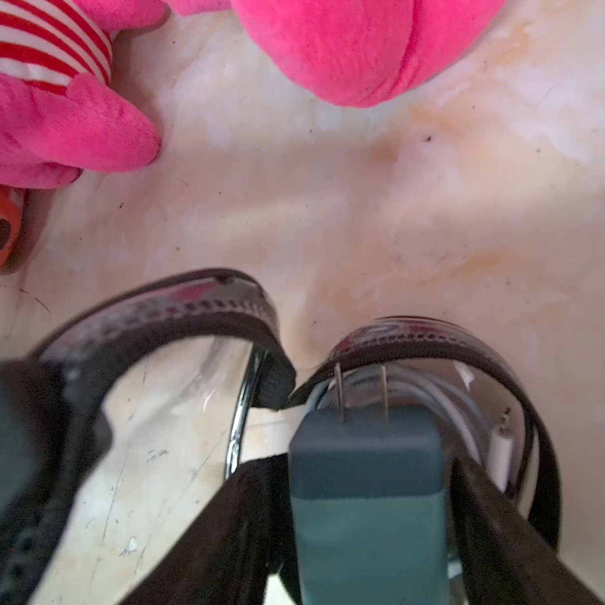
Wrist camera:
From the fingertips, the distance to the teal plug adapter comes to 1.8 cm.
